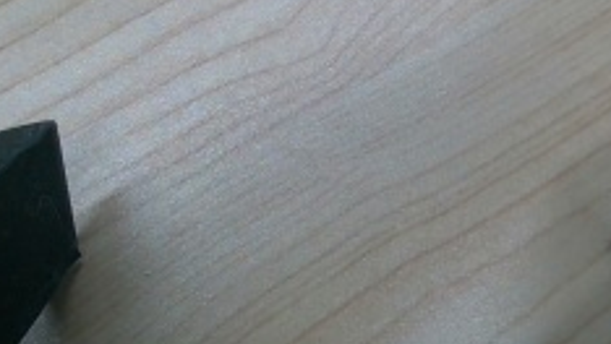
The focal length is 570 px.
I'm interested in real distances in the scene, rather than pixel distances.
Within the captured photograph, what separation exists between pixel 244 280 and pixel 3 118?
0.055 m

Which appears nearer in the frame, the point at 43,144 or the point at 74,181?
the point at 43,144

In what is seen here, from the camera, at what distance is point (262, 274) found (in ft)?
0.316

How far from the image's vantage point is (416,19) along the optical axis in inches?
4.45

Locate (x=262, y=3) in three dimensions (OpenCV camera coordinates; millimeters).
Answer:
(-9, -34, 114)

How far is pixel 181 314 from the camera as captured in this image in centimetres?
9.4

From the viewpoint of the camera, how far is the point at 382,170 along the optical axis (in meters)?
0.102

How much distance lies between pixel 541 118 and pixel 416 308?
0.142 ft

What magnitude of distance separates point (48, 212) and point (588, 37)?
103 millimetres

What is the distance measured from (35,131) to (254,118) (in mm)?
39

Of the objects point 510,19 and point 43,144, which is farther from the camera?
point 510,19

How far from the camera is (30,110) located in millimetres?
107

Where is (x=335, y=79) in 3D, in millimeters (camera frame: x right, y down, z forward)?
(6, -18, 109)

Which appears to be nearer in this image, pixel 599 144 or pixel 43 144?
pixel 43 144

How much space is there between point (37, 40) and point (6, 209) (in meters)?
0.055

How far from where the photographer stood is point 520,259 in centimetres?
9.7

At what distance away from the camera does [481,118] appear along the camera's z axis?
0.106 meters

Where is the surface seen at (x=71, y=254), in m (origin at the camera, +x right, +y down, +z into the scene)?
(-0.038, 0.013, 0.093)

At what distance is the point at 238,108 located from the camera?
10.7cm

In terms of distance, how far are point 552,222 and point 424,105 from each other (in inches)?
1.22

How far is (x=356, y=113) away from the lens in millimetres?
106
